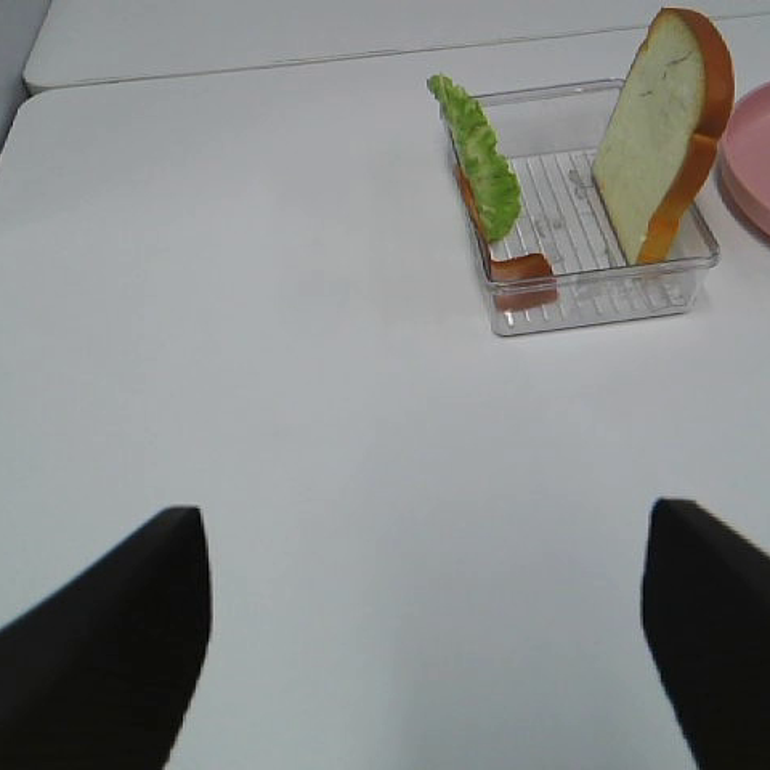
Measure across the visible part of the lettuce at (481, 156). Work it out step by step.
Physical size ≈ 10.1 cm
Edges: (456, 84), (508, 233)
Apparent size = √((508 − 456)² + (233 − 84)²) = 158 px
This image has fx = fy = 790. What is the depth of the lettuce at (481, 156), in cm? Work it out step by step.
Depth = focal length × physical size / apparent size = 790 × 10.1 / 158 = 50.5 cm
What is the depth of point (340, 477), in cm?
41.5
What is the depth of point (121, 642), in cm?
8.8
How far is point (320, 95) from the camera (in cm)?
65.6
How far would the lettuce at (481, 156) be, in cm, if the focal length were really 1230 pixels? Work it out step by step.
Depth = focal length × physical size / apparent size = 1230 × 10.1 / 158 = 78.6 cm
